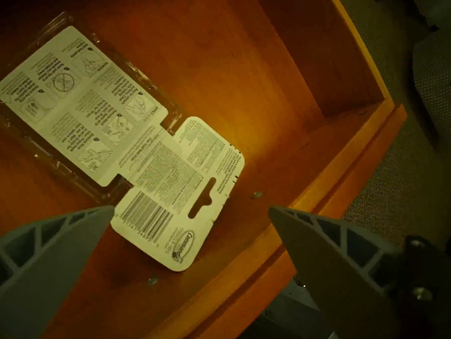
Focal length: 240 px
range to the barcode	14.8 cm
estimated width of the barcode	2.6 cm
